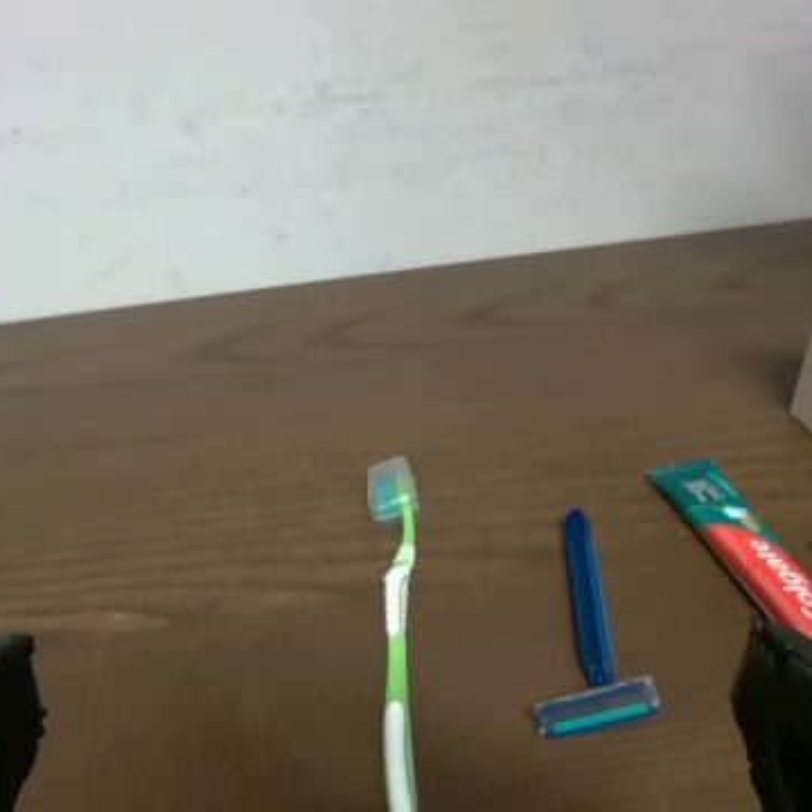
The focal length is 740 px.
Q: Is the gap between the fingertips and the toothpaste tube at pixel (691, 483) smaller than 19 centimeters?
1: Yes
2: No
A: 2
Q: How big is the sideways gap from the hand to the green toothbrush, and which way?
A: 0.9 centimeters right
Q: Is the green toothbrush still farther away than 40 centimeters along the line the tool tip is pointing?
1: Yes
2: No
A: 2
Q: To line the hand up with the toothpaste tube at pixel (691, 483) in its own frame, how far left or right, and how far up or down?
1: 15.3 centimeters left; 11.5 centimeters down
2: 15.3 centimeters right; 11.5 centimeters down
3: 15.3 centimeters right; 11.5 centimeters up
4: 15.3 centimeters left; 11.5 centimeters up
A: 2
